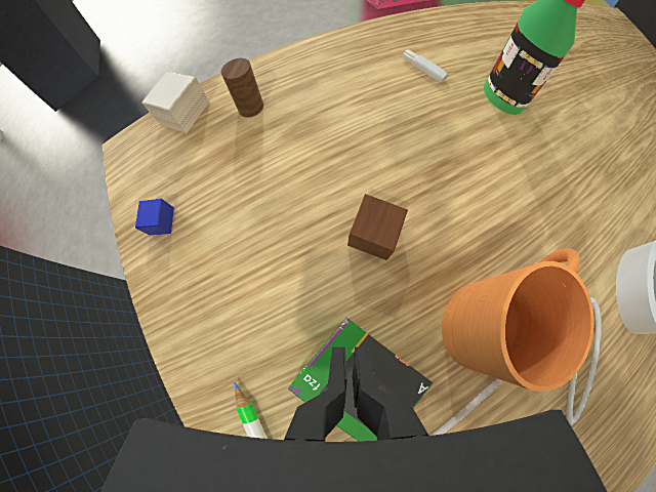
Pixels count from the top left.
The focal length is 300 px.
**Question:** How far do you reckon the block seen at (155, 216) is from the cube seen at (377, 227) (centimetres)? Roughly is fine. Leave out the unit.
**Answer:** 19

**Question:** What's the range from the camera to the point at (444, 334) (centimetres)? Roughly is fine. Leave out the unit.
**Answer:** 22

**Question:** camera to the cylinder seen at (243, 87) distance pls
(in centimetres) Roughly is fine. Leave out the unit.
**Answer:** 24

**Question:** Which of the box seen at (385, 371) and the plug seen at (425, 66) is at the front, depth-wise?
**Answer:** box

